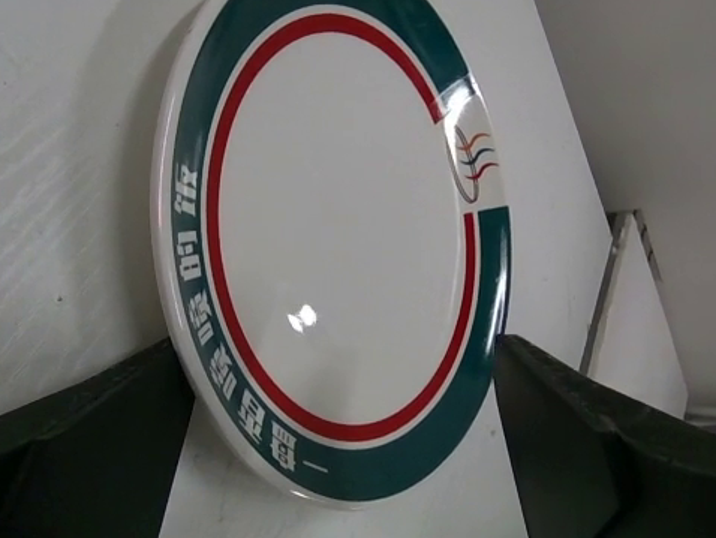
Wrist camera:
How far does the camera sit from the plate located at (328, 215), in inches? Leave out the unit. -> 7.2
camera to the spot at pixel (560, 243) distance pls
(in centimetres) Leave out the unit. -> 36.7
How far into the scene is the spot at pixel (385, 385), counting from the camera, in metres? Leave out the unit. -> 0.204
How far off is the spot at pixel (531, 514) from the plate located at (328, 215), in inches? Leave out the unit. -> 4.1
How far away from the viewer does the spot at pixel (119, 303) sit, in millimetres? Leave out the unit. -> 133
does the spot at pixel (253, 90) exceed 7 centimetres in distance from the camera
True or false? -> true
